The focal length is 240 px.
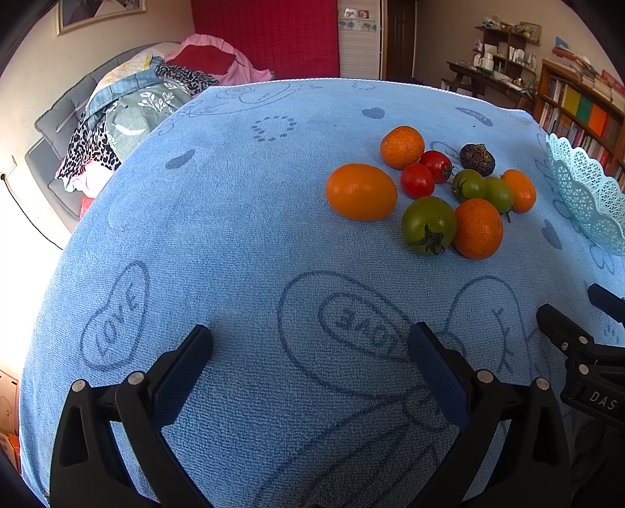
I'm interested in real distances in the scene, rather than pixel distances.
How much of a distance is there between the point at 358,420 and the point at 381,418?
0.41 inches

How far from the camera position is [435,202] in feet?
0.390

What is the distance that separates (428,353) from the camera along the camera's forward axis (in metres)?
0.086

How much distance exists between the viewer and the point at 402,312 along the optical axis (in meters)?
0.116

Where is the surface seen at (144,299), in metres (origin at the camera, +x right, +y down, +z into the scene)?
(-0.102, 0.026, 0.121)

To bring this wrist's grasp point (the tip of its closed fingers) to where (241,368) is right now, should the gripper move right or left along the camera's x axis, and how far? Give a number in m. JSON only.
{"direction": "left", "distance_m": 0.032}

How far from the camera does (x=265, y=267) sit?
132 millimetres

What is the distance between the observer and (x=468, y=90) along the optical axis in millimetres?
1766

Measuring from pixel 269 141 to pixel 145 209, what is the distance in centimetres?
13.4

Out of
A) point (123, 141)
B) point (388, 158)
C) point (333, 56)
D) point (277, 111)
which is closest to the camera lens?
point (388, 158)

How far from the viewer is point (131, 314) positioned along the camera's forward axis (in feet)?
0.377

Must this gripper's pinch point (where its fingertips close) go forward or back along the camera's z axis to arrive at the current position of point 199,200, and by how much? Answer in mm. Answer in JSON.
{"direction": "forward", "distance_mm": 39}

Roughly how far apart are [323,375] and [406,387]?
0.039 m

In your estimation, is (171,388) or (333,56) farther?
(333,56)

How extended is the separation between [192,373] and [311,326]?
2.36 inches

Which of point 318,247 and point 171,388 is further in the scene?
point 318,247

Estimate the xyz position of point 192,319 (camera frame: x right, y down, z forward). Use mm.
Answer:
(-63, 33, 115)

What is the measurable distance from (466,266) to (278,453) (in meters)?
0.147

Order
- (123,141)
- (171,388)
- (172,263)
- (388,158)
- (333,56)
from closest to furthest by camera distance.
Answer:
(171,388), (172,263), (388,158), (123,141), (333,56)

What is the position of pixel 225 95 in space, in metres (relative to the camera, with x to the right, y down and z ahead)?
(-0.153, -0.293, 0.342)

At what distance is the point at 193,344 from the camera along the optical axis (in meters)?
0.089

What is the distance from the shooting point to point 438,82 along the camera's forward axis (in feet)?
8.836

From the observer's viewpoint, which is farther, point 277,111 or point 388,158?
point 277,111

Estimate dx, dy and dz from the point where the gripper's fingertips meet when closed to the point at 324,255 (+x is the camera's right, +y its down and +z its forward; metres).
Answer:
(0.008, -0.036, 0.006)

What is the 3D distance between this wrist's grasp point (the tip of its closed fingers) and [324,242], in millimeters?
47

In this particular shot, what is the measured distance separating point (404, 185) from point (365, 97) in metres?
0.231

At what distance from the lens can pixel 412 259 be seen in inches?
5.29
